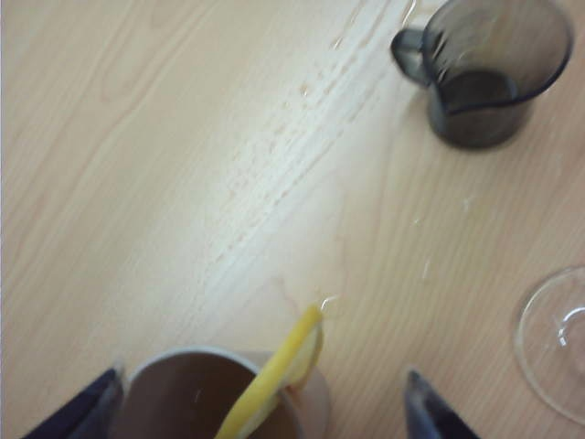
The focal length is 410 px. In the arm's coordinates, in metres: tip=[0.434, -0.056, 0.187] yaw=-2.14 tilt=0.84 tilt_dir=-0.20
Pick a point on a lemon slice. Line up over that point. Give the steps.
Lemon slice: pixel (272, 379)
Where the gripper would land: (377, 357)
Error right in the image ≈ -0.007 m
Error up in the image ≈ -0.001 m
Image right, in the arm's axes = (cos(yaw), sin(yaw)) = (cos(-2.14), sin(-2.14)) = (-0.539, -0.842)
Image up, in the arm's axes = (-sin(yaw), cos(yaw)) = (0.842, -0.539)
Move = error right × image right + error up × image up = -0.007 × (-0.539, -0.842) + (-0.001) × (0.842, -0.539) = (0.003, 0.006) m
Target = tip + move = (0.434, -0.056) + (0.003, 0.006) = (0.437, -0.050) m
Distance to move = √(0.003² + 0.006²) = 0.007 m
Lined up already (within 0.02 m)? 0.007 < 0.02, so yes
